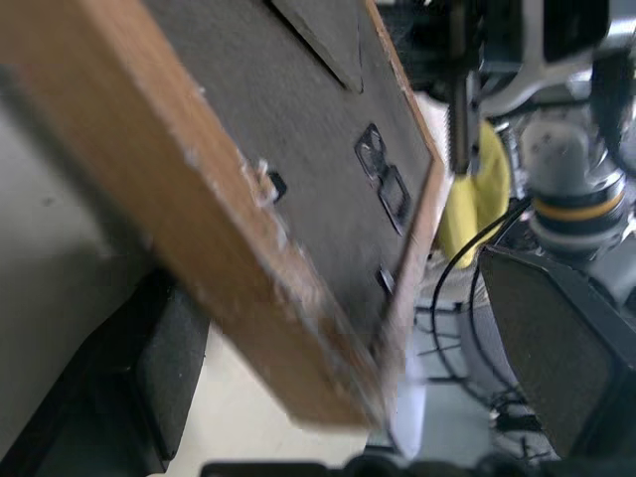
The distance from the camera to the spot at pixel (67, 211) comes out to 2.9 in.
Between the spot at pixel (217, 305) and the spot at pixel (218, 268), the distance is 0.4 in.
Measured from the camera, the spot at pixel (109, 275) is 3.2 in away.
The distance from the camera to the spot at pixel (217, 305) is 3.0 in.
Along the camera's viewing axis, the spot at pixel (280, 125) is 3.5 in out.
The spot at pixel (63, 70) is at a depth of 2.5 in.
The distance from the camera to the spot at pixel (361, 108) comes out to 5.4 in.
